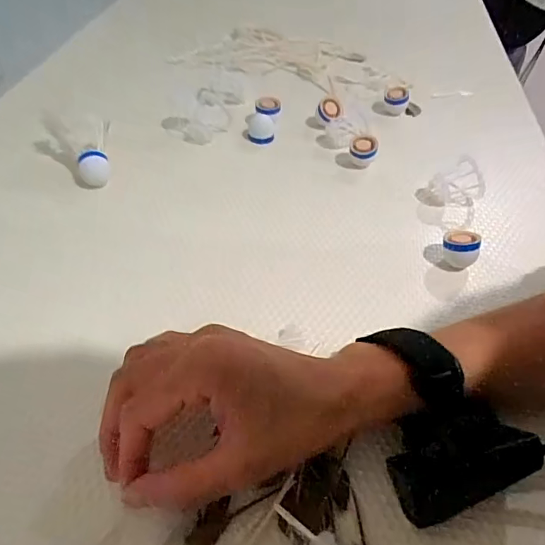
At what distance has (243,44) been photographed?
0.646 m

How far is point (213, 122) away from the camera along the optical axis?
49.7 cm

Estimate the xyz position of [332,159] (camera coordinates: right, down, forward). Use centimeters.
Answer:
(5.9, -11.1, 46.1)

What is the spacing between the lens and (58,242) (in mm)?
383

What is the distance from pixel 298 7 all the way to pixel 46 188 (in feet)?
2.771

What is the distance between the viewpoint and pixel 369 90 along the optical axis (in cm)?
56.1

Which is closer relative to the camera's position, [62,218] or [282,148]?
[62,218]

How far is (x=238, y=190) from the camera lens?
18.32 inches

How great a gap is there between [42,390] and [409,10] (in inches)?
44.97

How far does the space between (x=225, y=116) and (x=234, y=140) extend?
0.089ft

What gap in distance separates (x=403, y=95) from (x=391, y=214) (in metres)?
0.155

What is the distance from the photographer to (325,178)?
1.488 feet

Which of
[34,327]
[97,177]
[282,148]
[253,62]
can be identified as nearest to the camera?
[34,327]

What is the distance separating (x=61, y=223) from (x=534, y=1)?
53.75 inches

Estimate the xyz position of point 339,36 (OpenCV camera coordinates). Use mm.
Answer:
(163, -570, 1132)

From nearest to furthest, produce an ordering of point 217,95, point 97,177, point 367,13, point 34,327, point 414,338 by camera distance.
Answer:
point 414,338, point 34,327, point 97,177, point 217,95, point 367,13

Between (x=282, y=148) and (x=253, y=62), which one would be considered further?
(x=253, y=62)

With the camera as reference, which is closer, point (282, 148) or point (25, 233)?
point (25, 233)

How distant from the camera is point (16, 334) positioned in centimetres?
32.0

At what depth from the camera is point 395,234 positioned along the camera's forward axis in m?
0.435

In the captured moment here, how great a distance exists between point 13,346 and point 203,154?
0.253m

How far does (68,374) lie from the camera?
0.303 metres

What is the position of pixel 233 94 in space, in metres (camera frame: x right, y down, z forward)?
(-0.044, -0.202, 0.533)
